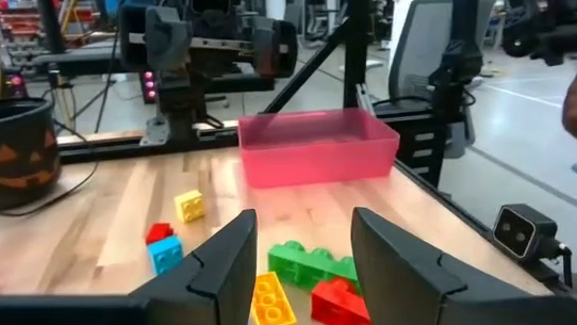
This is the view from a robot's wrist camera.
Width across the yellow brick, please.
3.7 centimeters.
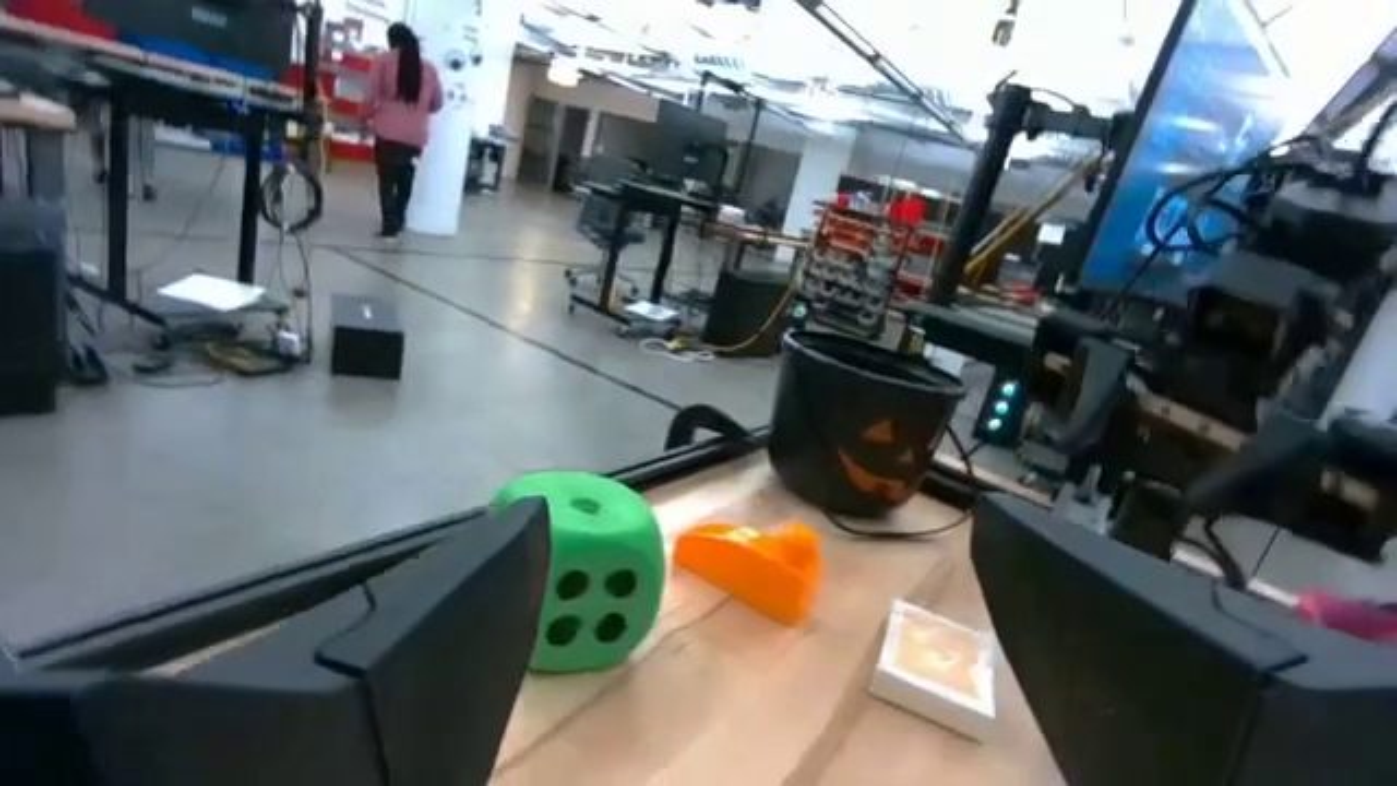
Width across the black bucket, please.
14.7 centimeters.
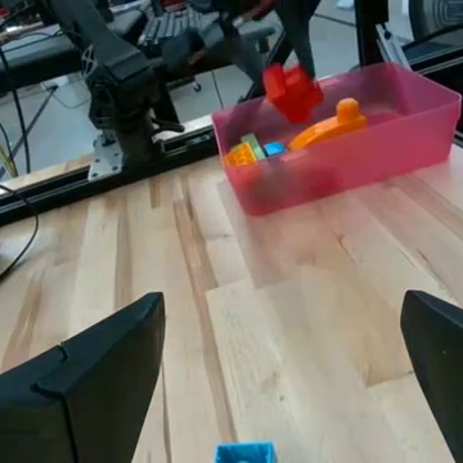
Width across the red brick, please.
4.0 centimeters.
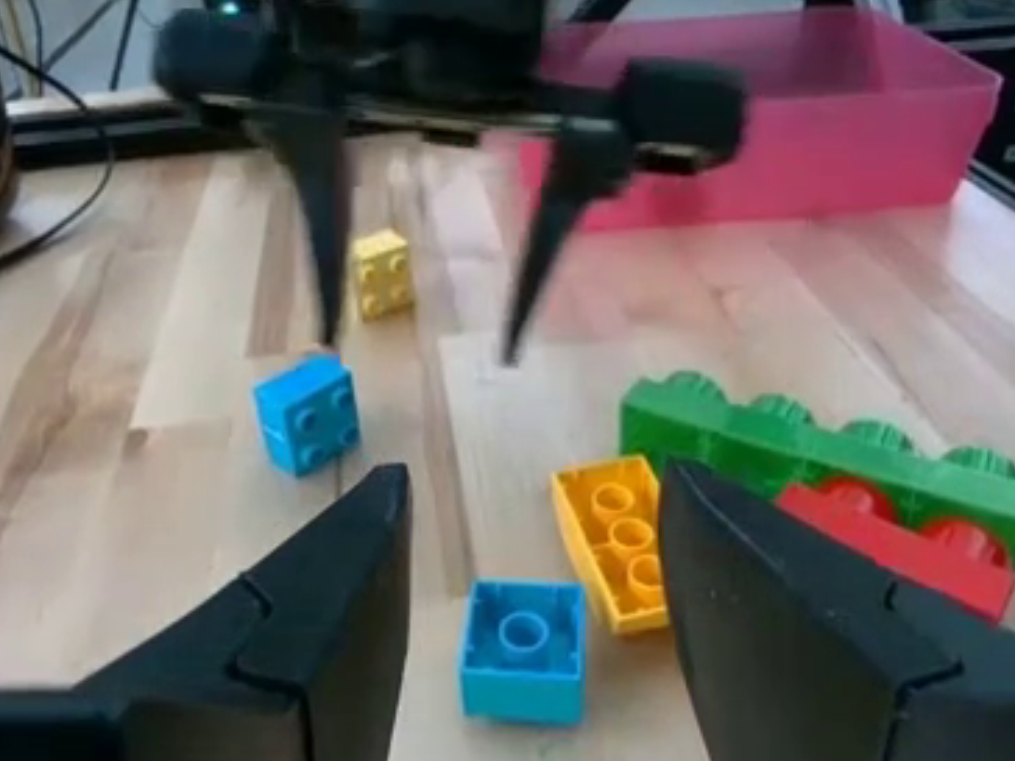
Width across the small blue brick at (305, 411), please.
3.6 centimeters.
